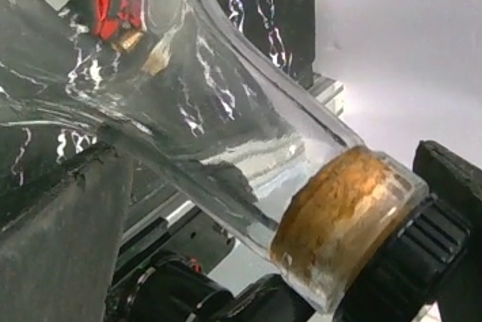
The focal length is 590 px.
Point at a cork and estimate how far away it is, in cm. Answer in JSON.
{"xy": [342, 216], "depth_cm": 9.4}
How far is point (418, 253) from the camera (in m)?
0.092
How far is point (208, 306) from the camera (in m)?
0.402
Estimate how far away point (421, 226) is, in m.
0.094
